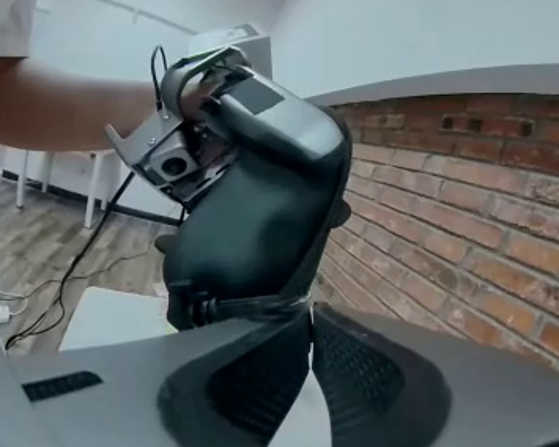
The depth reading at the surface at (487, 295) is 349 millimetres.
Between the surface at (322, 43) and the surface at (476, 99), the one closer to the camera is the surface at (476, 99).
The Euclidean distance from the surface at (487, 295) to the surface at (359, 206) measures 440 millimetres.
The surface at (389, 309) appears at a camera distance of 551 millimetres.
